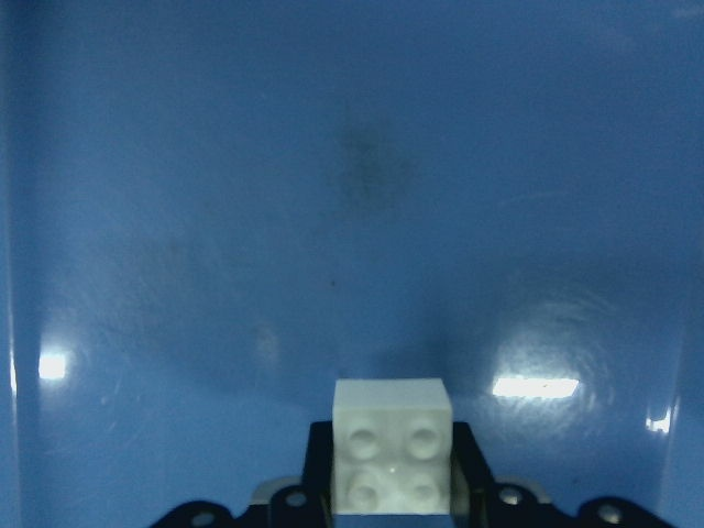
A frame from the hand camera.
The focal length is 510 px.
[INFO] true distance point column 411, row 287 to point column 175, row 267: 7.7 cm
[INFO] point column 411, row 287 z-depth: 16.3 cm
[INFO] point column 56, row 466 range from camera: 17.7 cm
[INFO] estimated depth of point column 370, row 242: 16.2 cm
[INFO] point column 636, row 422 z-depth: 16.9 cm
